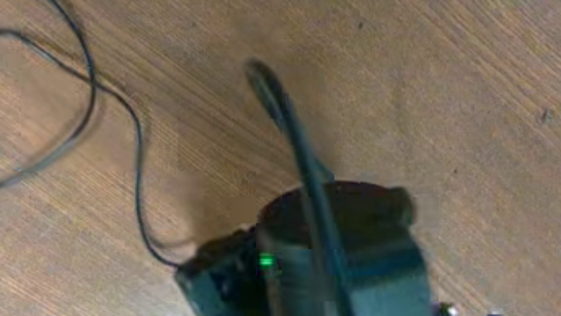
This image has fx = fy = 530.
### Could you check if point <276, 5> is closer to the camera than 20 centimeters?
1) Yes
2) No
2) No

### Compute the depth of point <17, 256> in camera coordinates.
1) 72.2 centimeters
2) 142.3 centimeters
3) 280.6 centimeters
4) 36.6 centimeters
4) 36.6 centimeters

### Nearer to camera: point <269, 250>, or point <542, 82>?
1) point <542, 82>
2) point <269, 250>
2) point <269, 250>

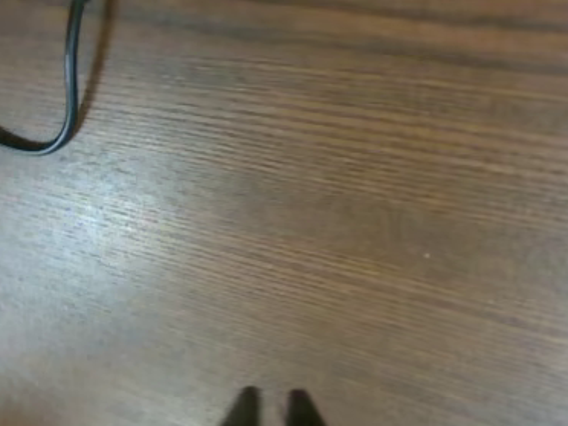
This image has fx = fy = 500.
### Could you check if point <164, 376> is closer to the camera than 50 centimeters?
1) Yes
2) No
1) Yes

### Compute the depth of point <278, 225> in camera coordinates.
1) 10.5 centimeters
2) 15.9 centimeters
2) 15.9 centimeters

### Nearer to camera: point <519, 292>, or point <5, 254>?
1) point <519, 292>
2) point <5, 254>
1) point <519, 292>

